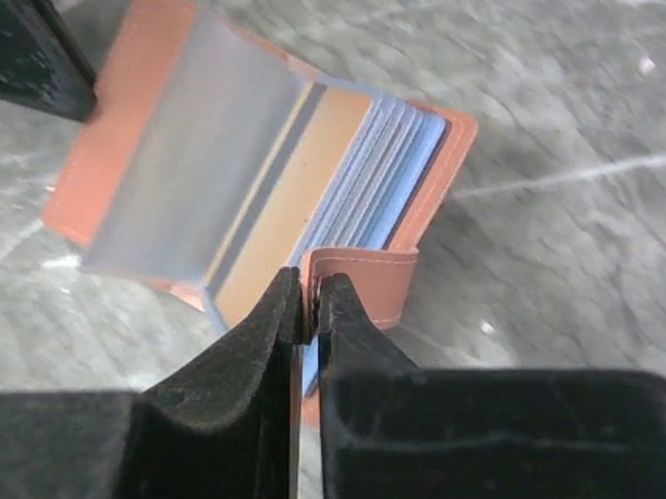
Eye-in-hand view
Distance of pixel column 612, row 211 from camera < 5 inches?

Nope

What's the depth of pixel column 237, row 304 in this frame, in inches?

8.3 inches

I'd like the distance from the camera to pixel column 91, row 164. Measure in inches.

9.2 inches

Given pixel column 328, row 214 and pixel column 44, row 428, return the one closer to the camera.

Pixel column 44, row 428

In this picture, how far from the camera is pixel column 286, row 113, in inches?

8.6 inches

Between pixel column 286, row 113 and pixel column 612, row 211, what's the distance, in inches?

4.7 inches

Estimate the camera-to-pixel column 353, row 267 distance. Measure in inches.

6.2 inches

